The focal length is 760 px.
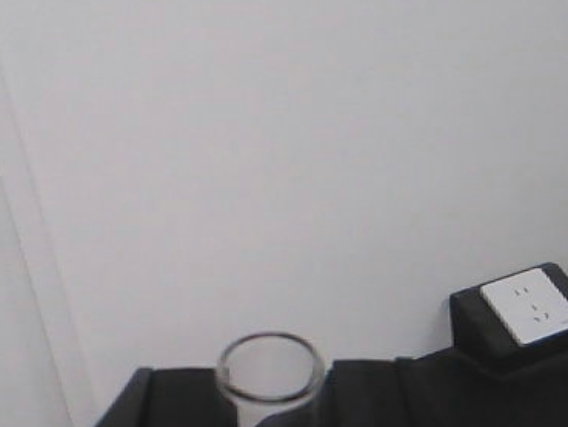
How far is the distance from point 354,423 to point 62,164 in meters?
0.633

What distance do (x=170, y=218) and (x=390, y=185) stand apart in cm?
24.7

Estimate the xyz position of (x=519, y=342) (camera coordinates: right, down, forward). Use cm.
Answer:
(26.1, 14.4, 84.2)

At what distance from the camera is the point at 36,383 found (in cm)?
73.4

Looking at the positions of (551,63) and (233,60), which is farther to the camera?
(551,63)

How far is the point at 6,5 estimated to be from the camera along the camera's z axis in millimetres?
651

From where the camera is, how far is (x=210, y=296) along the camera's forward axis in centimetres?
78.4

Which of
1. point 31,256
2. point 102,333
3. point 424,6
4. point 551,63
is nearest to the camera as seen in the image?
point 31,256

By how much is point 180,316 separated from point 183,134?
0.616ft

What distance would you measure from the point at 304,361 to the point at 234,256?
67.3 centimetres

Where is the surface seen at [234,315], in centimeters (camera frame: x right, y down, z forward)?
(-5.2, 10.8, 79.9)

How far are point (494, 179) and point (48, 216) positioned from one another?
0.499 metres

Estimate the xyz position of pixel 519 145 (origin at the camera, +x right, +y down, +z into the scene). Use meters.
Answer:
(0.272, -0.078, 0.885)

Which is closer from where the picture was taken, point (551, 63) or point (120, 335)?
point (120, 335)

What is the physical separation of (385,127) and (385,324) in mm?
229

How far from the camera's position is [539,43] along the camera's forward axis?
863 mm

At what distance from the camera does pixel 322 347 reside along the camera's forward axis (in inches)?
33.53

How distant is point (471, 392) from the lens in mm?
817

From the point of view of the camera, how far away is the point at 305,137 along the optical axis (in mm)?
783

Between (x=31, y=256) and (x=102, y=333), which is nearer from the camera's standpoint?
(x=31, y=256)

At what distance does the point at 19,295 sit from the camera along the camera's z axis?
707mm

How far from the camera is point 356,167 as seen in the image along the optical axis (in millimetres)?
813

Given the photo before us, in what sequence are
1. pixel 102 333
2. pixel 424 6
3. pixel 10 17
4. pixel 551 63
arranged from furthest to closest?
1. pixel 551 63
2. pixel 424 6
3. pixel 102 333
4. pixel 10 17
